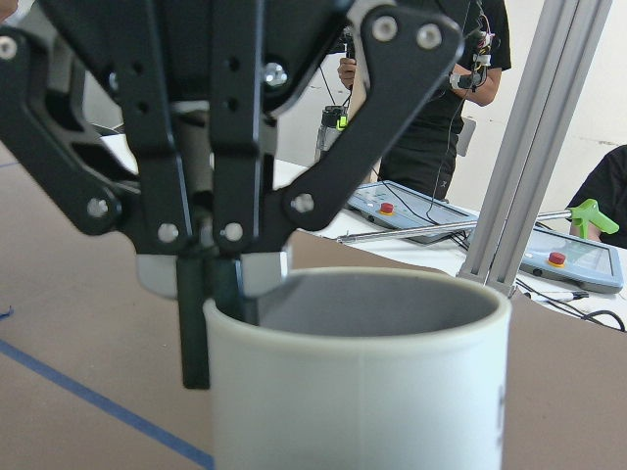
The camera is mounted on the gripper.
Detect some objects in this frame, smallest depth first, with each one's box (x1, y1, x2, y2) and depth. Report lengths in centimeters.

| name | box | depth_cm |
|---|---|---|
| aluminum extrusion post | [458, 0, 611, 296] | 45.5 |
| green handled metal rod | [335, 200, 618, 244] | 104.6 |

